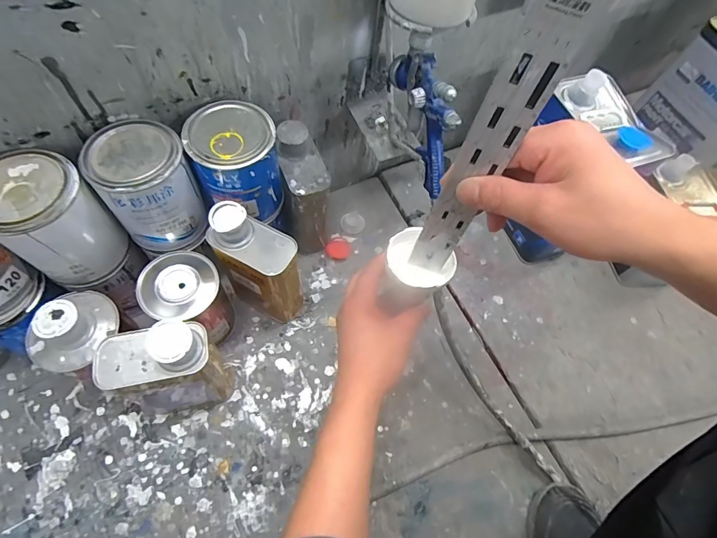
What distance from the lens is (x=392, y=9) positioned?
39.8 centimetres

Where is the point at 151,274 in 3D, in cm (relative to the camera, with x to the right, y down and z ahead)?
(-27.9, 0.7, 53.3)

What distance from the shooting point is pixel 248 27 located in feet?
1.488

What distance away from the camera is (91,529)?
50.5 cm

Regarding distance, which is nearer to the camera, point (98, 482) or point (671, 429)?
point (98, 482)

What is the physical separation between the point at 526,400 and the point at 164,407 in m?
0.551

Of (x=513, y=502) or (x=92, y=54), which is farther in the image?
(x=513, y=502)

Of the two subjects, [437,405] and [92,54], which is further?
[437,405]

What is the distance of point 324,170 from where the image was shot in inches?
22.70

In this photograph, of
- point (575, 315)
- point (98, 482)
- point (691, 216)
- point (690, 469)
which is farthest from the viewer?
point (575, 315)

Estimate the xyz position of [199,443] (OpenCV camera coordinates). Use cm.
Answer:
(-22.5, 24.7, 55.9)

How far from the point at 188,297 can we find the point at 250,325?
0.490ft

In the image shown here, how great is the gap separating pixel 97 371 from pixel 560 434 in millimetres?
631

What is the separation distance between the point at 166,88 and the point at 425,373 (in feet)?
1.747

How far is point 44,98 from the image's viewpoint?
42.0cm

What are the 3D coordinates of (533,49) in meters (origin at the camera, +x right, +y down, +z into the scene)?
(0.088, -0.110, 0.199)

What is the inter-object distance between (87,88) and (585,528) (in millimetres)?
805

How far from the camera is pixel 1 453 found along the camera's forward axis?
53.5 centimetres

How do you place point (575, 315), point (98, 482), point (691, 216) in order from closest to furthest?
1. point (691, 216)
2. point (98, 482)
3. point (575, 315)

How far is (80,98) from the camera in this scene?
438 mm

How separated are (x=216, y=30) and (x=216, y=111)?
89 mm

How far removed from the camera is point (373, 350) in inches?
13.97

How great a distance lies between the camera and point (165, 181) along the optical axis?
1.461 ft
